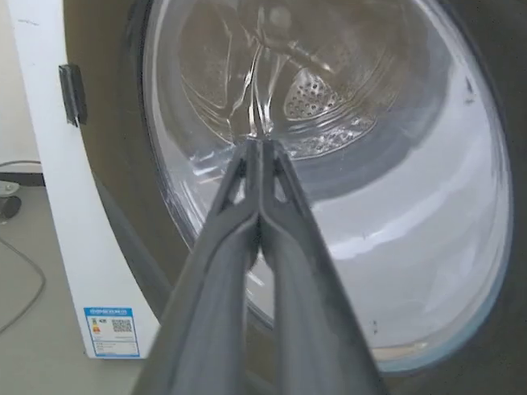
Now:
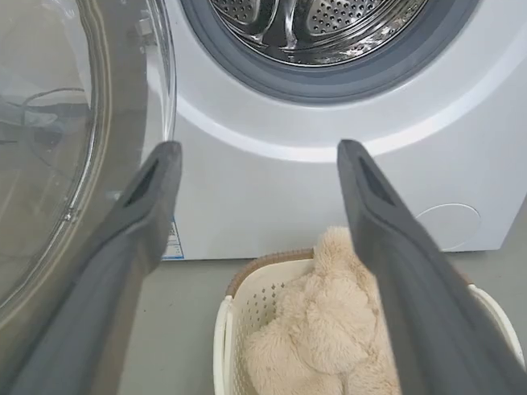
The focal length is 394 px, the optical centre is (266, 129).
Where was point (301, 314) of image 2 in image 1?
out of view
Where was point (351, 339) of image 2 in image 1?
out of view
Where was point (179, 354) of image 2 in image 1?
out of view
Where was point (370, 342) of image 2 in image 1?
out of view
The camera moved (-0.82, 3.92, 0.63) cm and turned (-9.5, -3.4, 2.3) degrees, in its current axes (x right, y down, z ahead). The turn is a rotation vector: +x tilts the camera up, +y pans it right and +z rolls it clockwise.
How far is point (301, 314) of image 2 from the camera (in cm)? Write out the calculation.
In image 1: out of view, so can't triangulate
Depth by eye ≈ 44.4 cm
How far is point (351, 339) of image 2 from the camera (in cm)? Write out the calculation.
In image 1: out of view, so can't triangulate
Depth by eye ≈ 42.4 cm
